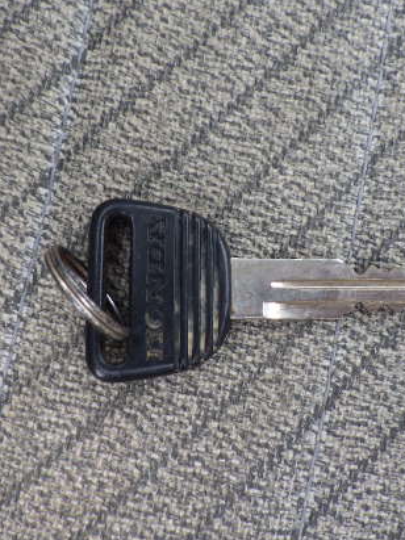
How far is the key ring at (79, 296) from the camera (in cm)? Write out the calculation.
Edge pixels: (49, 248), (120, 340)
True size ≈ 2.0 cm
Size in the image = sqrt((120 - 49)^2 + (340 - 248)^2) = 116 px
Focal length ≈ 680 px
Distance = focal length * true size / size in the image = 680 * 2.0 / 116 = 11.7 cm
